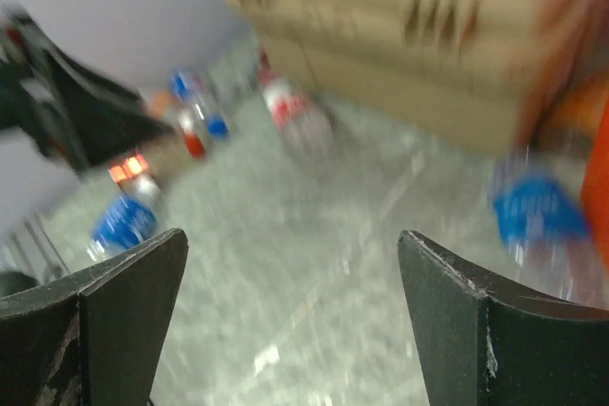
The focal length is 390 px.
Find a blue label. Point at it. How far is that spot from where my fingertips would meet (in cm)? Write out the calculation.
Where the fingertips would meet: pixel (292, 238), depth ≈ 14.9 cm
Blue label: pixel (126, 227), depth ≈ 54.0 cm
Forward = object depth - fingertip depth = 54.0 - 14.9 = 39.1 cm
Right of the fingertips ≈ -24.8 cm
Down from the fingertips ≈ 3.3 cm
Straight-line distance = √(forward² + right² + down²) = √(39.1² + (-24.8)² + 3.3²) = 46.4 cm
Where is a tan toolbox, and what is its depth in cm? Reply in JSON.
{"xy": [448, 51], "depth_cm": 34.0}
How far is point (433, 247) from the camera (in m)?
0.119
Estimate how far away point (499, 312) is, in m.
0.072
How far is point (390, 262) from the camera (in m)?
0.440
